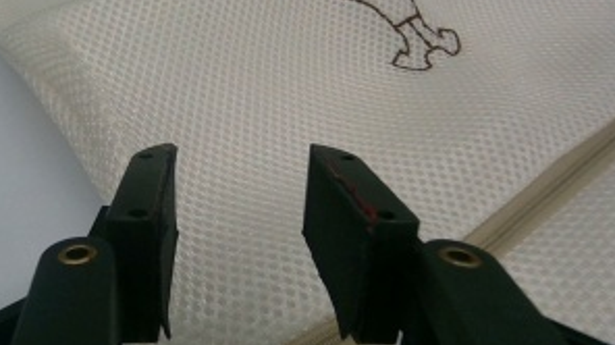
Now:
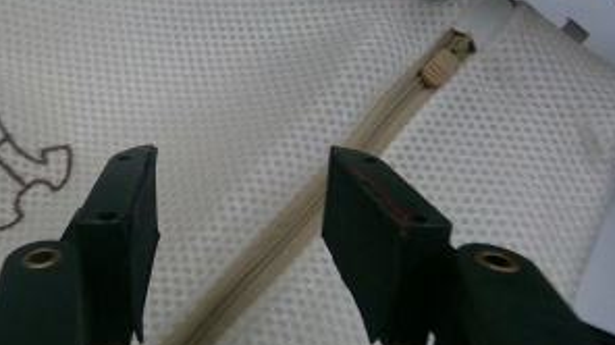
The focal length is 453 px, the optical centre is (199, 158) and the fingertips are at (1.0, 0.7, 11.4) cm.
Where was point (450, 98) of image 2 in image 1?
out of view
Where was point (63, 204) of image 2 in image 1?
[460, 65]
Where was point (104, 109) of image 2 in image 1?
[485, 7]
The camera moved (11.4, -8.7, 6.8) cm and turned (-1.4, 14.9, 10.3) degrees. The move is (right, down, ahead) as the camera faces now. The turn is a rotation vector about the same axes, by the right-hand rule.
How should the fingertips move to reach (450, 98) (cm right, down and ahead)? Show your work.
Same point in image 1: out of view, so can't triangulate
Depth by eye ≈ 18.0 cm
Right of the camera = (x − centre x) × depth / focal length = (450 − 199) × 18.0 / 453 = 10.0 cm
Down from the camera = (y − centre y) × depth / focal length = (98 − 158) × 18.0 / 453 = -2.4 cm
From the fingertips = (right, down, depth) − fingertips = (10.0, -2.4, 18.0) − (1.0, 0.7, 11.4) = (9.0, -3.1, 6.6) cm
Between the fingers? no
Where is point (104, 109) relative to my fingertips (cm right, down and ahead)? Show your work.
Same point in image 1: (485, 7)
Lens distortion: small
Without the rotation = (485, 7) rotated by (1.4, -14.9, -10.3) degrees = (315, -22)
Parallax in x = 315 − 104 = 211 px
Pixels from centre = 315 − 199 = 116 px
Depth = (focal length × move right − pixels from centre × move ahead) / parallax = (453 × 11.4 − 116 × 6.8) / 211 = (5164.2 − 788.8) / 211 = 4375.4 / 211 = 20.7 cm
Right of the camera = (x − centre x) × depth / focal length = (104 − 199) × 20.7 / 453 = -4.3 cm
Down from the camera = (y − centre y) × depth / focal length = (109 − 158) × 20.7 / 453 = -2.2 cm
From the fingertips = (right, down, depth) − fingertips = (-4.3, -2.2, 20.7) − (1.0, 0.7, 11.4) = (-5.3, -2.9, 9.3) cm
Between the fingers? no
